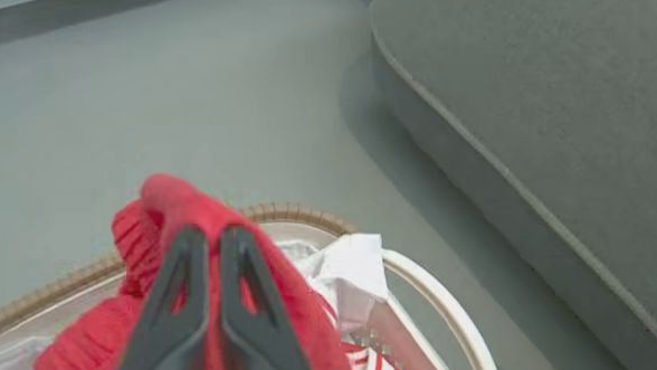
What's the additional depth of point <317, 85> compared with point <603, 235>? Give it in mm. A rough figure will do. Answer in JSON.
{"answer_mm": 219}
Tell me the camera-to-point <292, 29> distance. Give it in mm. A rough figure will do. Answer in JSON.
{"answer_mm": 688}
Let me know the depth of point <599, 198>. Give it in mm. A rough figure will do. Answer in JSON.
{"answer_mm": 416}
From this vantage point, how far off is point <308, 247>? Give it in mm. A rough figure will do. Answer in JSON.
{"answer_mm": 351}
